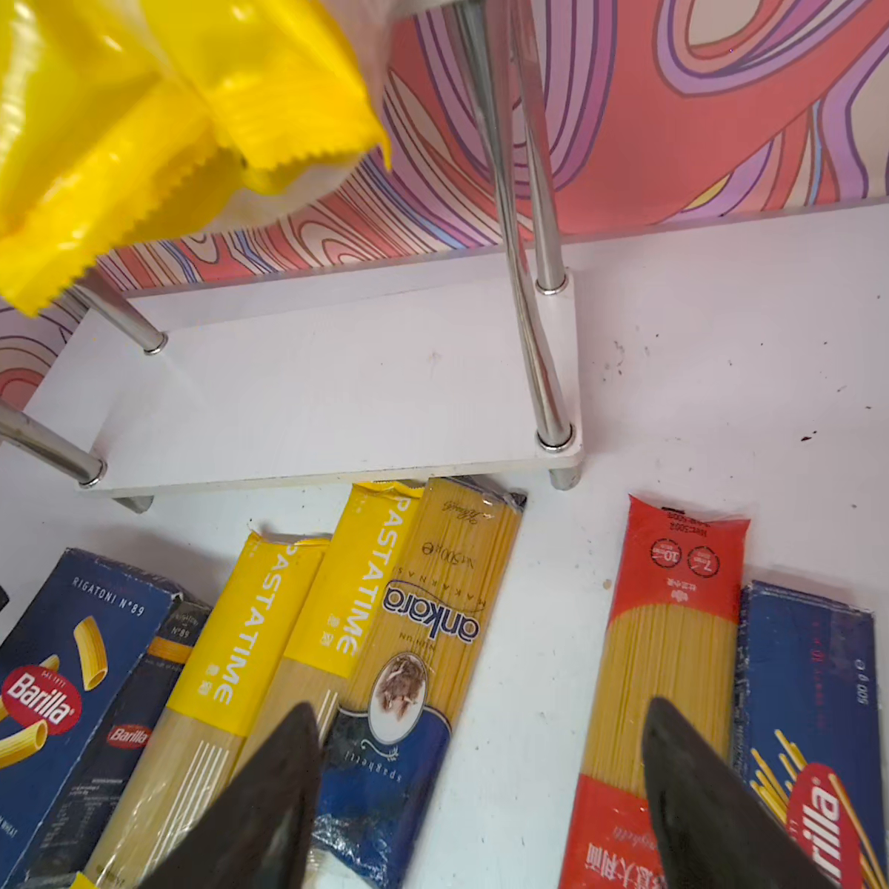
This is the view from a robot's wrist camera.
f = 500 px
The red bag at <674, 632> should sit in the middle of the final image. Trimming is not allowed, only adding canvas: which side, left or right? right
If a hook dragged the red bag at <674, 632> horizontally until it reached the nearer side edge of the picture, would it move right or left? right
